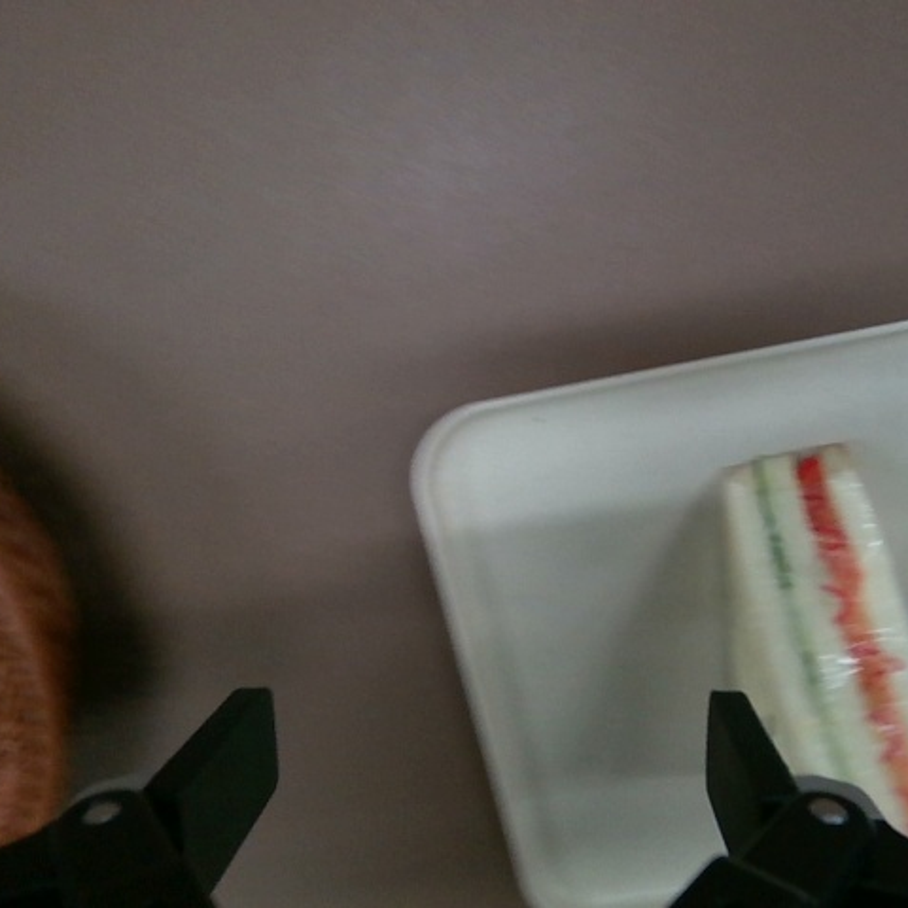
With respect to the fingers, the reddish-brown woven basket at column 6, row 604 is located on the left.
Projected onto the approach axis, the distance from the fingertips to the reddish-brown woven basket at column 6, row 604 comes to 9.7 centimeters.
